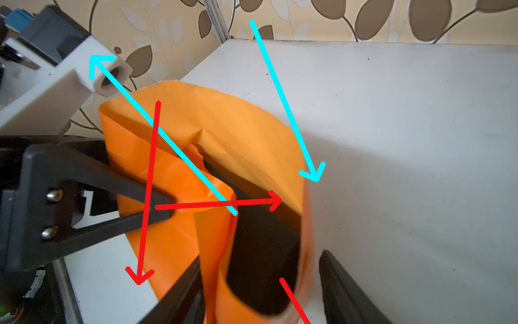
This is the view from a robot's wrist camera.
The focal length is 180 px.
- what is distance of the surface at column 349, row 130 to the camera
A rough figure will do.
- 31 cm
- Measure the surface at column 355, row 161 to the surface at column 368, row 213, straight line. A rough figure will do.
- 7 cm
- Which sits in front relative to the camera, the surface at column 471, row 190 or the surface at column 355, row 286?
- the surface at column 355, row 286
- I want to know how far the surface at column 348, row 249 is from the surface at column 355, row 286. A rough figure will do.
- 17 cm
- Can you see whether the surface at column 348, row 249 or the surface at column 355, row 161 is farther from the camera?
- the surface at column 355, row 161
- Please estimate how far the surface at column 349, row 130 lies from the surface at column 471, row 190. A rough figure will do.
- 16 cm
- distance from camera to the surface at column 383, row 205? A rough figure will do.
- 23 cm
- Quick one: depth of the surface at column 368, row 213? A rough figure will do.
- 23 cm
